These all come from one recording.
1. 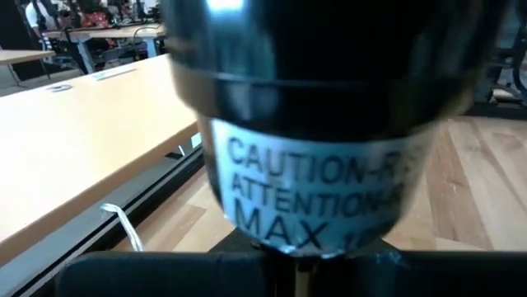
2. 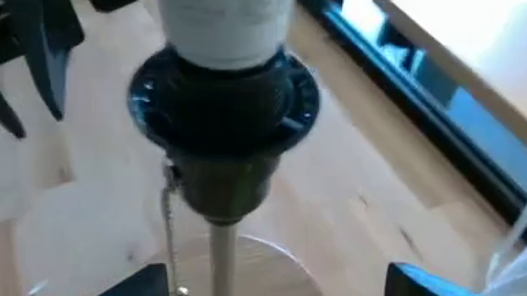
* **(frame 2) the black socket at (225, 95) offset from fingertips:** left by 1.4cm; up by 4.3cm; forward by 1.9cm
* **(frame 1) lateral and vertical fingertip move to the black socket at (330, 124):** right by 0.1cm; up by 4.5cm
